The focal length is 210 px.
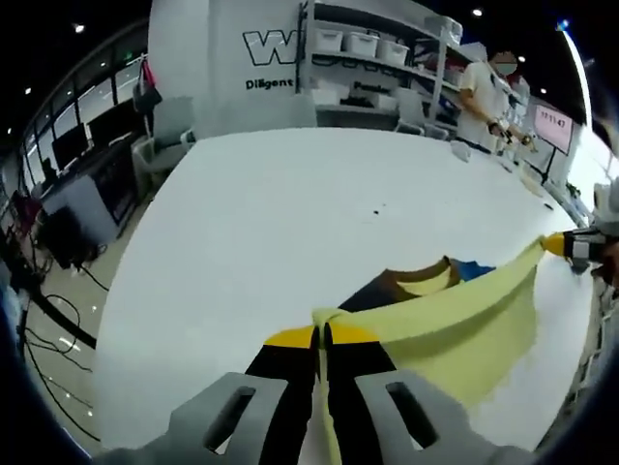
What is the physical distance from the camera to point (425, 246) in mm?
330

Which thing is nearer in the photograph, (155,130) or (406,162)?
(406,162)

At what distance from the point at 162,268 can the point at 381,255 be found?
40.5 cm

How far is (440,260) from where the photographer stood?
11.76 inches

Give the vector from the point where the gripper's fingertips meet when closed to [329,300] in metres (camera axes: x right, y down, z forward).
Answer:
(0.023, 0.041, 0.143)

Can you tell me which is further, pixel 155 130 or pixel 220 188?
pixel 155 130

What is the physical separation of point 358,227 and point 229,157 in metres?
0.626

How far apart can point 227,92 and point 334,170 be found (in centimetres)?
197.7

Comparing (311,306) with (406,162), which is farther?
(406,162)

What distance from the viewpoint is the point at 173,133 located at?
1.442 meters

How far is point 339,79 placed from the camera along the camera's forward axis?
1.791m

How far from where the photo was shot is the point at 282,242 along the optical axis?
357mm

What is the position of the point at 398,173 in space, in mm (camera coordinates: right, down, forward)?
(247, -172, 548)

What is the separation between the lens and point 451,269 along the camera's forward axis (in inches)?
10.96

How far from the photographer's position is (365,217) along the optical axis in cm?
39.8

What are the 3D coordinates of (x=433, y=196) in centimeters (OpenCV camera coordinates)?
(30.5, -9.3, 45.6)

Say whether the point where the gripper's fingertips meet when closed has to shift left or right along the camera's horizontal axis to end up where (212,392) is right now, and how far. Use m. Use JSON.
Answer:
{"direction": "left", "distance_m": 0.031}

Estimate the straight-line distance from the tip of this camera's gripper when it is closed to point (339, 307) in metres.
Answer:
0.142

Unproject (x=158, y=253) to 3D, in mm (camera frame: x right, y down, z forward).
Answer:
(-337, 44, 348)

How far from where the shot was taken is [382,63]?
1.448m

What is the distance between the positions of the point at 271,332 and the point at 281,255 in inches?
5.30

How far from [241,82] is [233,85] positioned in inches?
3.47

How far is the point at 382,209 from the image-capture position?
41.7cm

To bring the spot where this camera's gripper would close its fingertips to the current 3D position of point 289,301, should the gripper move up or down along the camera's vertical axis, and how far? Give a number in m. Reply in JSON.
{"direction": "down", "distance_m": 0.044}

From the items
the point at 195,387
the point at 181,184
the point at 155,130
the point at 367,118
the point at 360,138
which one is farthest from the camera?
the point at 367,118

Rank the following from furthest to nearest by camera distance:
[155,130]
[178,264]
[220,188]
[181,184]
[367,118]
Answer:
1. [367,118]
2. [155,130]
3. [181,184]
4. [220,188]
5. [178,264]

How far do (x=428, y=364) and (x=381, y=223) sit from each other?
268 millimetres
